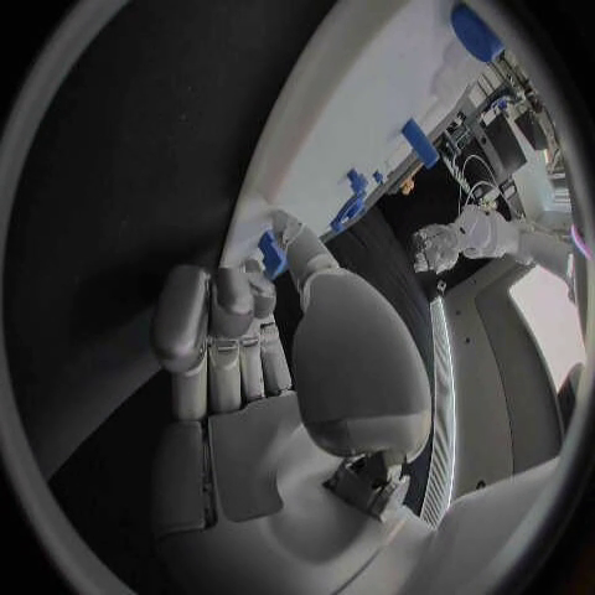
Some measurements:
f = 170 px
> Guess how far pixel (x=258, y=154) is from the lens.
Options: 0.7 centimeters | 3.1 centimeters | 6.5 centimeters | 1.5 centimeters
6.5 centimeters
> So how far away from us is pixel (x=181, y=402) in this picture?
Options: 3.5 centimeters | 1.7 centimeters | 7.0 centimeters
7.0 centimeters
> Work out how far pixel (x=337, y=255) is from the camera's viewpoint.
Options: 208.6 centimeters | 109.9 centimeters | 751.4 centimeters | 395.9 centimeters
109.9 centimeters
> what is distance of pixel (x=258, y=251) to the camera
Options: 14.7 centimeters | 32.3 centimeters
14.7 centimeters
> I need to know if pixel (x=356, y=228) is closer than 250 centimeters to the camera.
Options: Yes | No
Yes
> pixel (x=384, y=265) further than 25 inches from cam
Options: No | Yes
Yes
